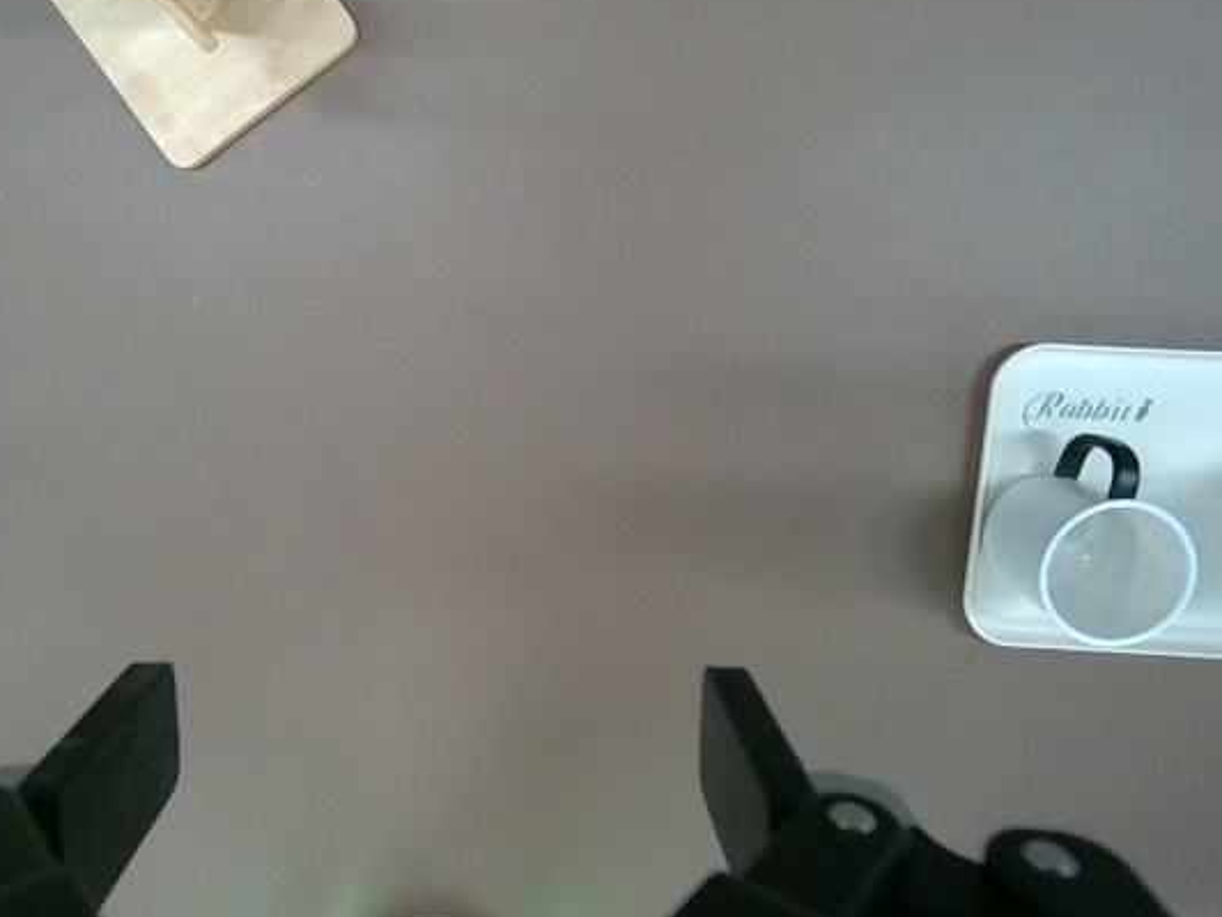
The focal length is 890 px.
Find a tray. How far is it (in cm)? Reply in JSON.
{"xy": [1179, 442], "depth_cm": 62.5}
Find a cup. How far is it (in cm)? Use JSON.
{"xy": [1115, 568], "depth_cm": 61.8}
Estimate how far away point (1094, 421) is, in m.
0.625
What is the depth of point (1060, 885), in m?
0.091
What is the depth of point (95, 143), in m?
0.630
